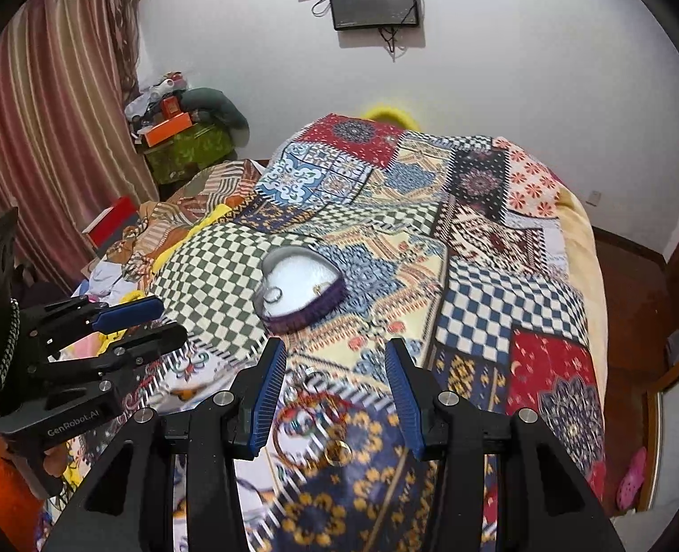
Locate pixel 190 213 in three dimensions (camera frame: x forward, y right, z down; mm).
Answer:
(930, -571, -240)

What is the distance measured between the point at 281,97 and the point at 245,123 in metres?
0.33

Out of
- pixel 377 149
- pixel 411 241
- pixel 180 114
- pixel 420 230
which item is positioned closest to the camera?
pixel 411 241

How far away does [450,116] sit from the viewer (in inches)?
43.62

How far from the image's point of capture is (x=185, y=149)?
127.4 centimetres

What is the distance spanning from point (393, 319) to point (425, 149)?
0.55 metres

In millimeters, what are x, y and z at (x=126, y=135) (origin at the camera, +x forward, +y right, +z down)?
(1207, -1367, -915)

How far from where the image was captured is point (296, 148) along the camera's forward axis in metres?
0.59

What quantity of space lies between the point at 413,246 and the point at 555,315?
0.20m

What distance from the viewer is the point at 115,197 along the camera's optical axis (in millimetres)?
1310

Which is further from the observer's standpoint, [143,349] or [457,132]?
[457,132]

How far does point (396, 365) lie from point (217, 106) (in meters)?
1.72

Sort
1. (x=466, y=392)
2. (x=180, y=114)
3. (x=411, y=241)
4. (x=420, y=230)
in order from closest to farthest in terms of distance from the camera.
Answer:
(x=466, y=392) < (x=411, y=241) < (x=420, y=230) < (x=180, y=114)

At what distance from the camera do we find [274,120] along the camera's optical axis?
1.45 meters

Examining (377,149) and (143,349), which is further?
(377,149)

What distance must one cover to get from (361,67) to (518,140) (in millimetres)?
853

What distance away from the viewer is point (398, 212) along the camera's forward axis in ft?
1.33

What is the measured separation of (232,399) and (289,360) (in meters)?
0.17

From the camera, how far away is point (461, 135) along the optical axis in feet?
3.80

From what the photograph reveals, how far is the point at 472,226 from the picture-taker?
0.41 metres

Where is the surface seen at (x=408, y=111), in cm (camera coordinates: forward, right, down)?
(117.7, 35.2, -81.9)

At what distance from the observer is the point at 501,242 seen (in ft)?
1.30

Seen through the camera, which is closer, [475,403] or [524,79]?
[475,403]
